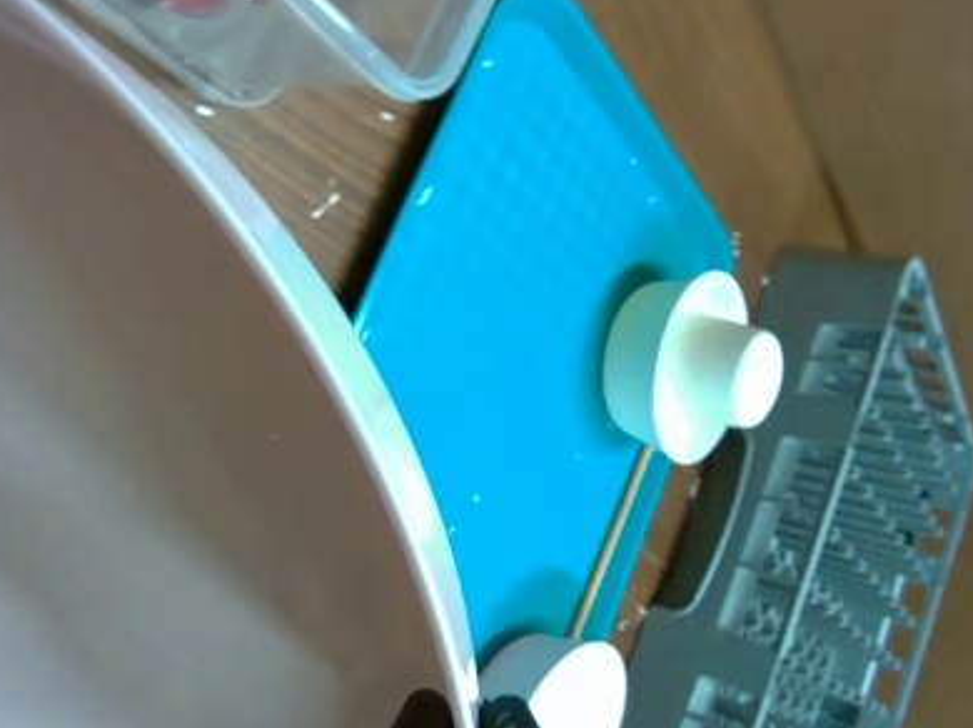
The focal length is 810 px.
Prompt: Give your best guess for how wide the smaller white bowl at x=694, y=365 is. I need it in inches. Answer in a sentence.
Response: The smaller white bowl at x=694, y=365 measures 3.8 in across.

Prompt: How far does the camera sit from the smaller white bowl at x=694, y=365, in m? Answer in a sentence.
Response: Along the camera's viewing axis, the smaller white bowl at x=694, y=365 is 0.472 m out.

